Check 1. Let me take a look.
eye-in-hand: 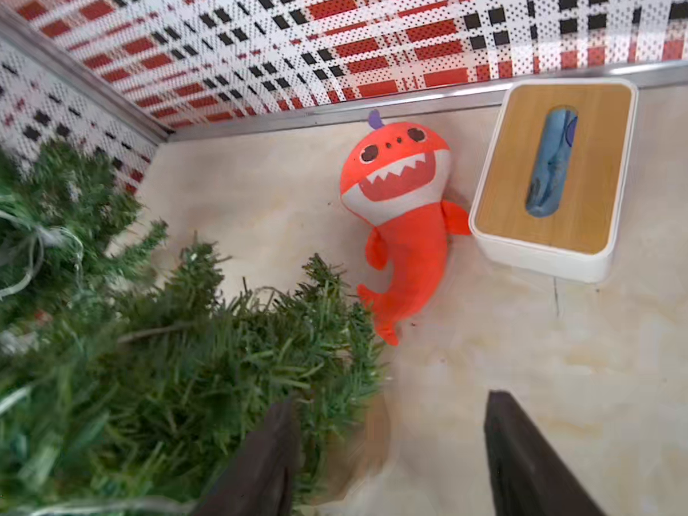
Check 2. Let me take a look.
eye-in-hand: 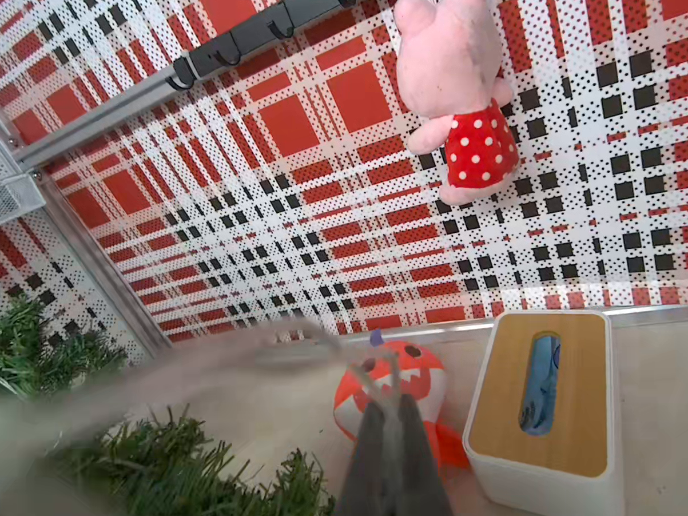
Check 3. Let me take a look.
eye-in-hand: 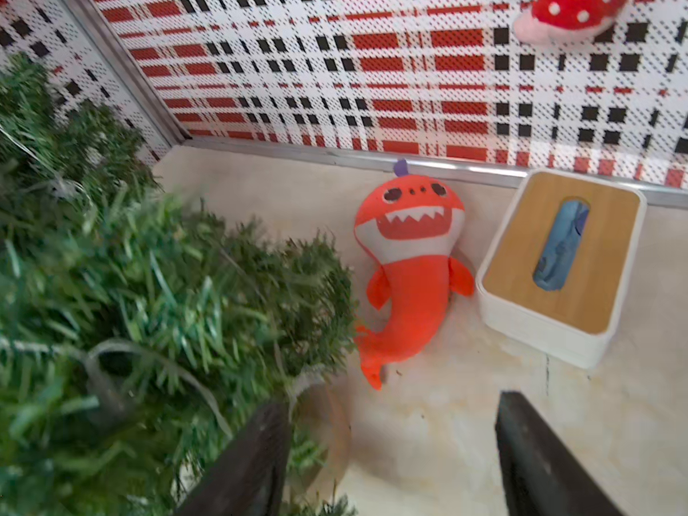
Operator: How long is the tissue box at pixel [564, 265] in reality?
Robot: Estimated 0.186 m.
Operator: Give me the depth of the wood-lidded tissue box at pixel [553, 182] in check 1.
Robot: Close to 0.355 m.
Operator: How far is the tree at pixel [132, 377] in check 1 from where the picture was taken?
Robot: The depth is 0.172 m.
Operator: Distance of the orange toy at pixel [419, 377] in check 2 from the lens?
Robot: 0.419 m, roughly.
